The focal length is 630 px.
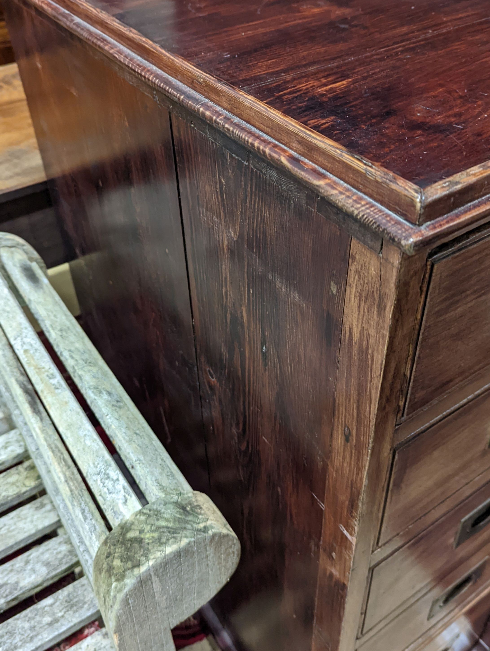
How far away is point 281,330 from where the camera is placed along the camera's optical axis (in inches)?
24.0

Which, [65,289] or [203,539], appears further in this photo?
[65,289]

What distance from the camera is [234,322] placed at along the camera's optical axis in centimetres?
69

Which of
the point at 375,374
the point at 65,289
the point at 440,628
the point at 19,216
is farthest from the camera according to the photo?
the point at 65,289

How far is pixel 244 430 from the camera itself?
0.78 m

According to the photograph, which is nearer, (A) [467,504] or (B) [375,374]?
(B) [375,374]

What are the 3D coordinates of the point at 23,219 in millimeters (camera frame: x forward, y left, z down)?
(1258, 451, -215)

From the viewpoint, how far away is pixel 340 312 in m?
0.51

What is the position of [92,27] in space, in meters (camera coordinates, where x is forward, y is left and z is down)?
(0.68, 0.17, -0.33)

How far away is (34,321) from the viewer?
150cm

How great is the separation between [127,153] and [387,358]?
431 mm

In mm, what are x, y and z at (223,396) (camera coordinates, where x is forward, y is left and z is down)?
(791, 27, 87)

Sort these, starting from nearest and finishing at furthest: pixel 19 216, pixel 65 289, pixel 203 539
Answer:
pixel 203 539
pixel 19 216
pixel 65 289

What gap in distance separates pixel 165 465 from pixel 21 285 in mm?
459

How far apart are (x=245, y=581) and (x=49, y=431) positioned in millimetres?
386

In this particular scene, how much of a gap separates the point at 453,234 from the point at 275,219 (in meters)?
0.16

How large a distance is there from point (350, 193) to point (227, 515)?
0.66m

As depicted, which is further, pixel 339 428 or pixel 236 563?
pixel 236 563

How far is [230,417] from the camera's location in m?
0.80

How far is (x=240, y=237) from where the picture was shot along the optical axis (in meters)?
0.60

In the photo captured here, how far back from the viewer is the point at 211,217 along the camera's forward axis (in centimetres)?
63

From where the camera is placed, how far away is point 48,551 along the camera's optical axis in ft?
3.23

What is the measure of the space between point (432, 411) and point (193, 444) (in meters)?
0.47
